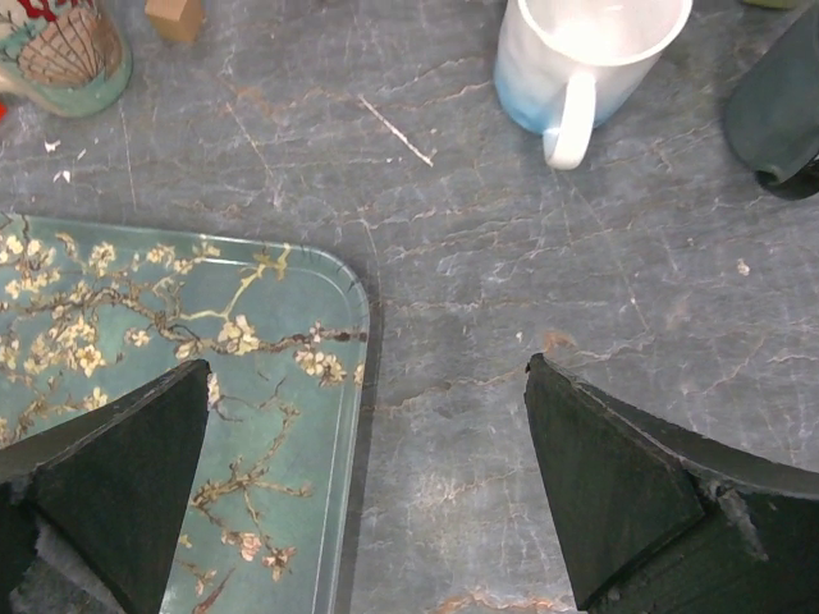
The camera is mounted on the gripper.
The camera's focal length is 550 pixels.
Report the distance the tray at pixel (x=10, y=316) lies ahead of the fingertips along the gripper's heading. [cm]
13.1 centimeters
The gripper must shift which way to line up with the mug at pixel (x=49, y=47), left or right?
left
What's the sideways correction so the jaws line up with the tray? [cm]
left by 22.4 centimeters
How much farther forward along the tool axis is the mug at pixel (x=49, y=47) than the fingertips? [cm]
22.3 centimeters
